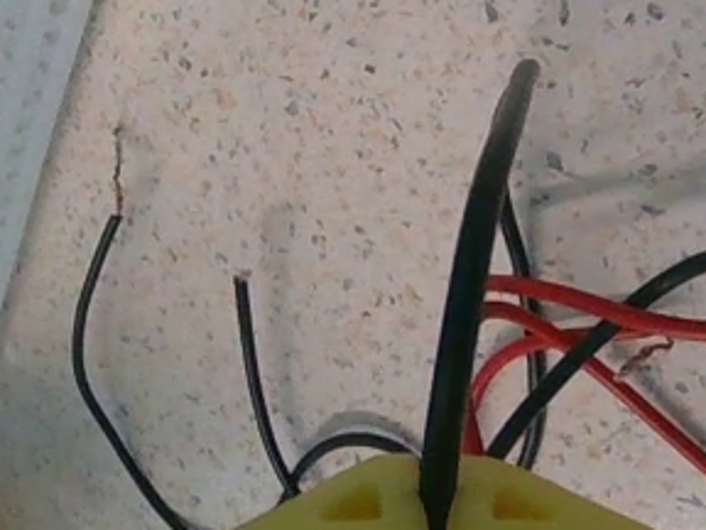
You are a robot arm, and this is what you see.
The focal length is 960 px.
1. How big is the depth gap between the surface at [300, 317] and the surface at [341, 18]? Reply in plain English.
The gap is 38 mm.
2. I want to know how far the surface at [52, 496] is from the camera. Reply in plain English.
372 mm from the camera.
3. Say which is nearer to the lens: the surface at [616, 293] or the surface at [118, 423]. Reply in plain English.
The surface at [616, 293] is closer.
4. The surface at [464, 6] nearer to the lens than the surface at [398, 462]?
no
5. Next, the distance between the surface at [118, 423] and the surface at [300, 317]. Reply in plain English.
Somewhere around 106 mm.
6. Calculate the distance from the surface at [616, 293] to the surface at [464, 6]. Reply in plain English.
It's about 62 mm.
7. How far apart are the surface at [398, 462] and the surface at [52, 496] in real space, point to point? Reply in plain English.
roughly 310 mm
